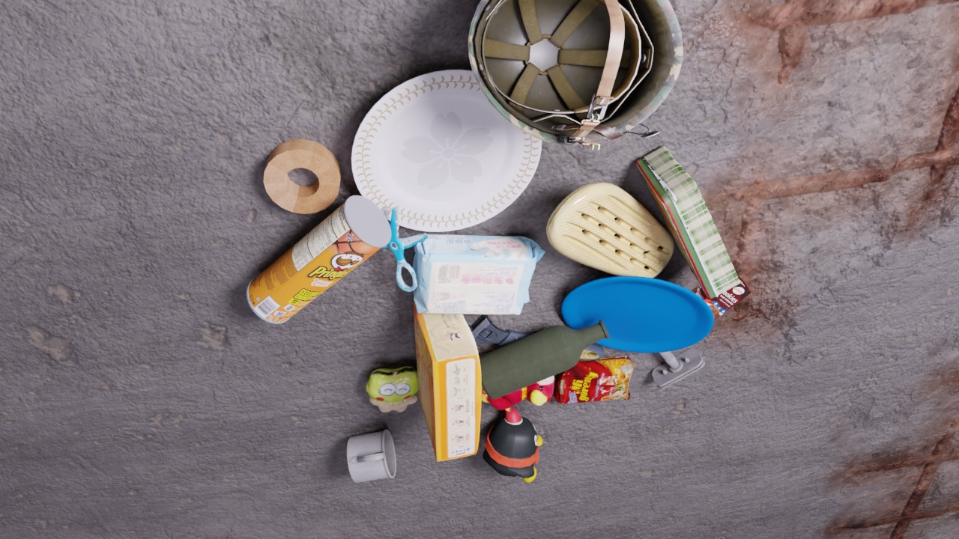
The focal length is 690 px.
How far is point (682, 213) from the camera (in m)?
0.91
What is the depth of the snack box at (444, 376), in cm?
102.0
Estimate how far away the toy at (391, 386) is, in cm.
112.8
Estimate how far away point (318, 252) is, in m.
0.87
